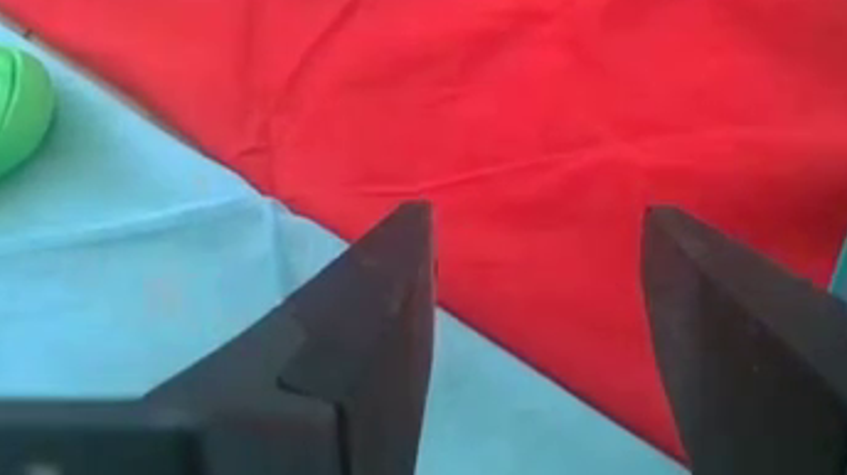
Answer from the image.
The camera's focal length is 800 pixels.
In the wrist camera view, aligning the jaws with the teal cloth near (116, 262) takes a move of 11.6 cm left and 7.0 cm down.
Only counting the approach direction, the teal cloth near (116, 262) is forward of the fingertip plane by 12.0 cm.
